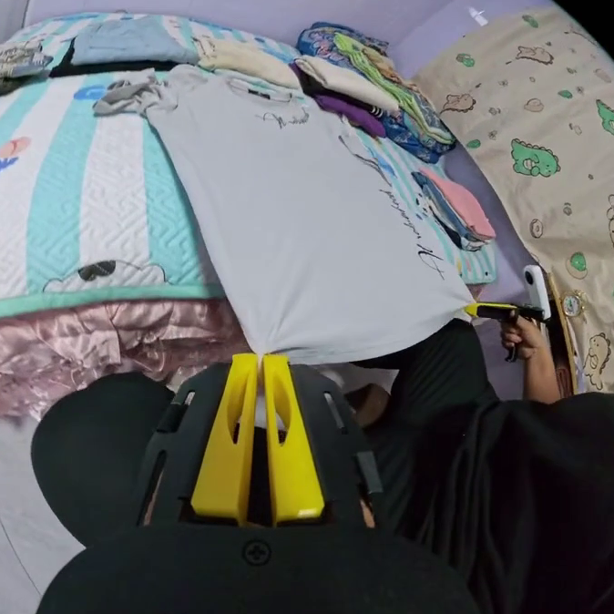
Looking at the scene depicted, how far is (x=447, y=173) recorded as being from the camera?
139.0 cm

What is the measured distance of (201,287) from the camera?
33.0 cm

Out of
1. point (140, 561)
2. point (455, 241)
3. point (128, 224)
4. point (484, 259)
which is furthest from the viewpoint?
point (484, 259)

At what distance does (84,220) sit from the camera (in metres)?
0.229

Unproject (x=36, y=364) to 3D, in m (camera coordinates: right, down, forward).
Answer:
(-0.436, 0.072, 0.256)

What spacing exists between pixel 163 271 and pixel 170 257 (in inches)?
0.84

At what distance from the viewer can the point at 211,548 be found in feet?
0.117

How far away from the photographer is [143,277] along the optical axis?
280 mm

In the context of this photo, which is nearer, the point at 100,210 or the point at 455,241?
the point at 100,210

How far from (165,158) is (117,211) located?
0.137 m

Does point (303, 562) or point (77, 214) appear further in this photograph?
point (77, 214)

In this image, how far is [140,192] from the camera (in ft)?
0.936

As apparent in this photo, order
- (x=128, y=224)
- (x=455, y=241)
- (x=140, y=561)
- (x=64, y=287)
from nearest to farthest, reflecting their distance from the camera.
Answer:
(x=140, y=561) < (x=64, y=287) < (x=128, y=224) < (x=455, y=241)

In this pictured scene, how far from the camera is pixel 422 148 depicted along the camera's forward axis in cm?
124.5

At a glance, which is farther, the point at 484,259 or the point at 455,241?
the point at 484,259

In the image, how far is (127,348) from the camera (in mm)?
368

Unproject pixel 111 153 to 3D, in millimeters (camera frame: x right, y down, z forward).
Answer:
(-276, -250, 280)

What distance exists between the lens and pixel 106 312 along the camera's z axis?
271 mm

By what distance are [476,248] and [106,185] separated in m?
1.418

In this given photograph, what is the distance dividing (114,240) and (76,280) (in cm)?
6.7

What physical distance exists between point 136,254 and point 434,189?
113.4 centimetres

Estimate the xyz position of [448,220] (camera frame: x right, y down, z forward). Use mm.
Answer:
(596, -378, 986)

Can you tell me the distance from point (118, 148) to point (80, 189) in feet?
0.370
